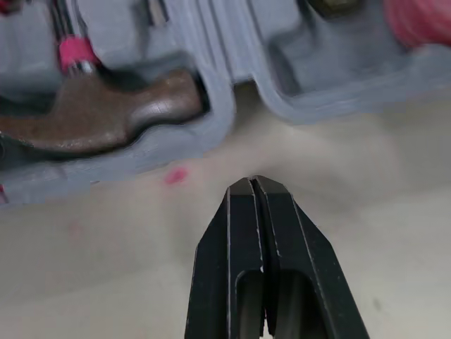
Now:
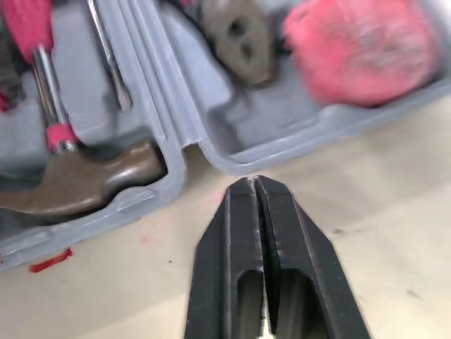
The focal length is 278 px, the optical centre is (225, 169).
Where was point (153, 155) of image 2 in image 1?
[193, 87]
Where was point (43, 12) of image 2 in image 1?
out of view
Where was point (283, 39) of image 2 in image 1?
out of view
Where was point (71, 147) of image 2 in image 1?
[89, 70]
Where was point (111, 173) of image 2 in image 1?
[138, 106]
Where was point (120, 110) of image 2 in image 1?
[153, 25]
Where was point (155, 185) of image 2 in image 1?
[193, 125]
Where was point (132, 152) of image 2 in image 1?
[166, 81]
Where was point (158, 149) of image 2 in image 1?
[199, 80]
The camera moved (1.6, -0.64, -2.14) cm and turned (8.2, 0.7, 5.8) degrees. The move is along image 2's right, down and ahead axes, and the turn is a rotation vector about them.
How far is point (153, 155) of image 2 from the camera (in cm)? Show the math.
Same point in image 1: (193, 87)
Lens distortion: small
With the camera's turn undone = (193, 87) rotated by (-8.2, -0.7, -5.8) degrees = (185, 132)
Disparity in x = 185 - 153 = 32 px
Pixels from centre = 185 - 225 = -40 px
Depth = (focal length * move right - pixels from centre * move ahead) / disparity = (278 * 1.6 - (-40) * (-2.14)) / 32 = (444.8 - 85.6) / 32 = 359.2 / 32 = 11.2 cm
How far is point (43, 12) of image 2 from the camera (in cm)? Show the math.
Same point in image 1: out of view, so can't triangulate
Depth ~ 13.1 cm
